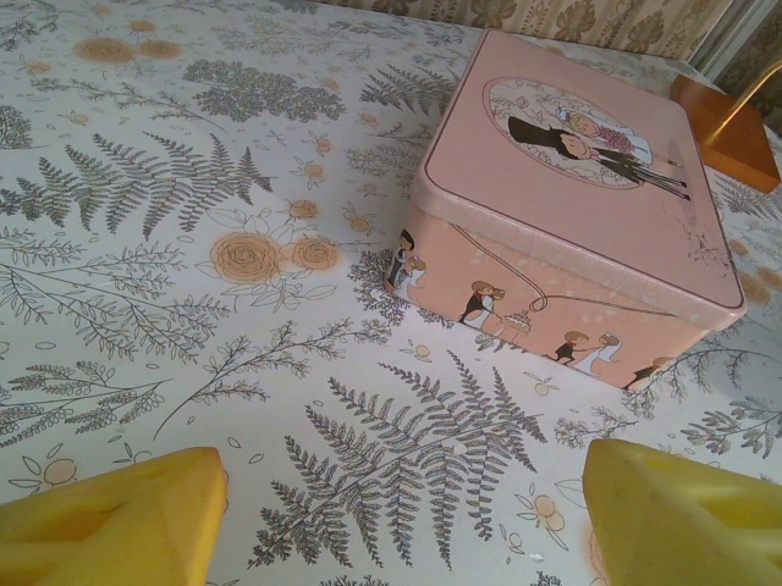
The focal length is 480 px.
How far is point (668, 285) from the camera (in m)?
0.228
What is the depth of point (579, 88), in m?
0.354
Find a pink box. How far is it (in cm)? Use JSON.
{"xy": [563, 235], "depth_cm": 23.0}
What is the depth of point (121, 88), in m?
0.347
